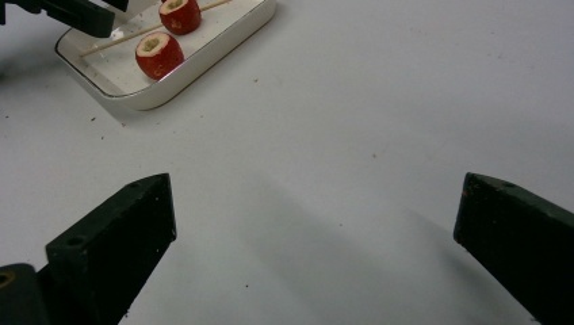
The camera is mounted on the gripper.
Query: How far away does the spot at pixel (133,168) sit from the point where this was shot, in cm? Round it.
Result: approximately 16cm
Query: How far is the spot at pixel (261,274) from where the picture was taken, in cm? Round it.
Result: approximately 11cm
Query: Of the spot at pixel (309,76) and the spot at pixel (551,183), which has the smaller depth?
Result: the spot at pixel (551,183)
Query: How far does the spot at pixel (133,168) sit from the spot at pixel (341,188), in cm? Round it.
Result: approximately 12cm
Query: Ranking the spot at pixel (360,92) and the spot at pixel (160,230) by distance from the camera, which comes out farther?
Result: the spot at pixel (360,92)
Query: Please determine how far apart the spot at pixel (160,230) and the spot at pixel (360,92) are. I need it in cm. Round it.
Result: approximately 12cm
